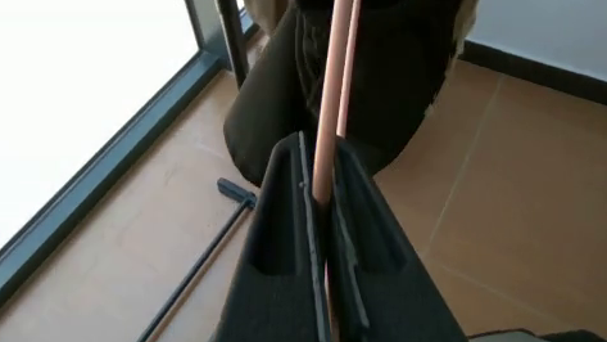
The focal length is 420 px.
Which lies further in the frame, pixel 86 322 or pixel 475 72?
pixel 475 72

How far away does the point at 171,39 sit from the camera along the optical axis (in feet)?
5.02

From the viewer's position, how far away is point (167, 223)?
1.27 meters

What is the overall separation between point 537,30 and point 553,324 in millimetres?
860

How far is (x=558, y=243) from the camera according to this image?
1.18 metres

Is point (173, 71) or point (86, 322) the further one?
point (173, 71)

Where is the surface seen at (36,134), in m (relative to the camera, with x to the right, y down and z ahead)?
(-0.821, -0.113, 1.234)

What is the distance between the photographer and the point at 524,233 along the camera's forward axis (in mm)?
1199

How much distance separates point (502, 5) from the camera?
131.0 cm

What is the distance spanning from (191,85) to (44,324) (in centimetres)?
90.2

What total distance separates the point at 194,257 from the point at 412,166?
72.1 centimetres

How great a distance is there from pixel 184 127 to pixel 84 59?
385mm

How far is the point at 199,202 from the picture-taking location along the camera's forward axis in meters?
1.30

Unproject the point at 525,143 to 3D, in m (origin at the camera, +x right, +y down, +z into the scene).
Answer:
(0.700, -0.088, 1.349)

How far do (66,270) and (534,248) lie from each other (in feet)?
4.40

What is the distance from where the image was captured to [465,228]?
1214 millimetres

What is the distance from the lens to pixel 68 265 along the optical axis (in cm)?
120.8

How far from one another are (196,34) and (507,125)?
3.796ft

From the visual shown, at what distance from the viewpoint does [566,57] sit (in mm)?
1330

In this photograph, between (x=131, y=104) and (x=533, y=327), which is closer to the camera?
(x=533, y=327)

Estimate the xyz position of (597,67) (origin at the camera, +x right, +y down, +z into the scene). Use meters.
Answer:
(0.897, -0.317, 1.306)
